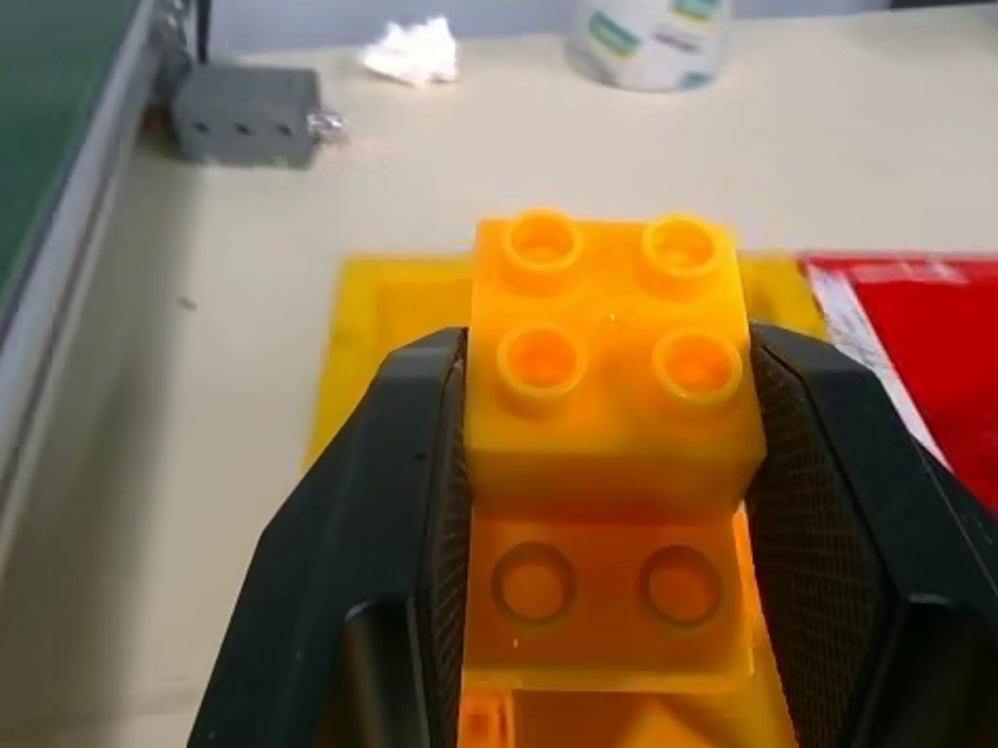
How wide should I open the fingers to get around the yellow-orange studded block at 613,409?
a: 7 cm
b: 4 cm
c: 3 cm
c
